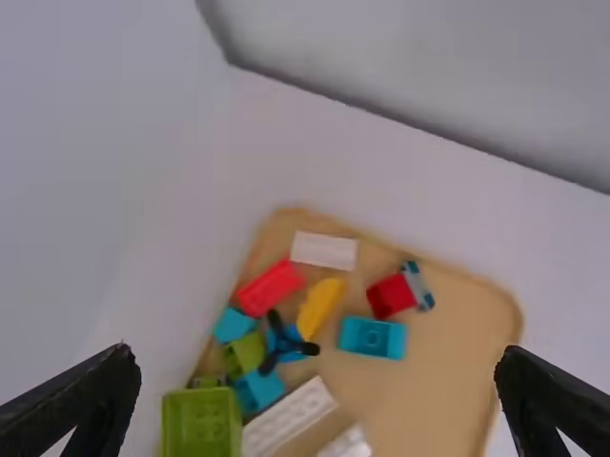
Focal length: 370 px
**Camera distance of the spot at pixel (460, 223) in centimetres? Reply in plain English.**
37.9 cm or so.

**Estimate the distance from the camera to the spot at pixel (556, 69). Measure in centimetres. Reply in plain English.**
28.1 cm from the camera.

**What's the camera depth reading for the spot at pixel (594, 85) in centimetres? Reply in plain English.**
About 27.9 cm.

